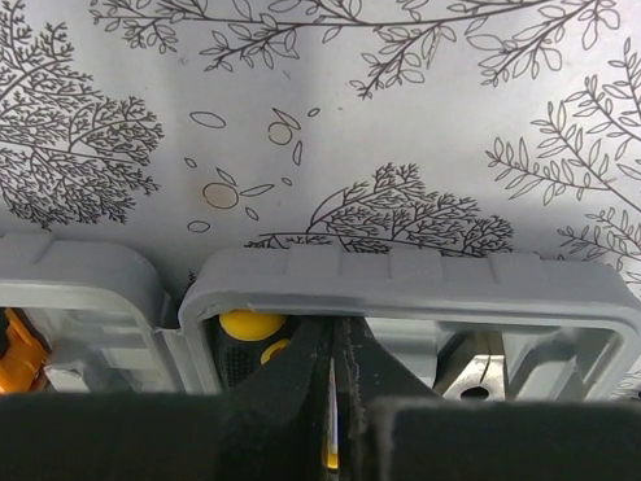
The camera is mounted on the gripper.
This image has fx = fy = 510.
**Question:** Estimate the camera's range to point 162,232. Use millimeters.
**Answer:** Around 143 mm.

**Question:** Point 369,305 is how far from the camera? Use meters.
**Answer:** Around 0.124 m.

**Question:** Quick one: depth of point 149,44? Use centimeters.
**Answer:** Around 10.4 cm.

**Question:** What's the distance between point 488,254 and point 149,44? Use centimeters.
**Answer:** Around 9.8 cm.

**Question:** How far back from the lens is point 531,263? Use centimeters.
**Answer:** Around 13.4 cm.

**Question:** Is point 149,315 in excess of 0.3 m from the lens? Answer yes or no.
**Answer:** No.

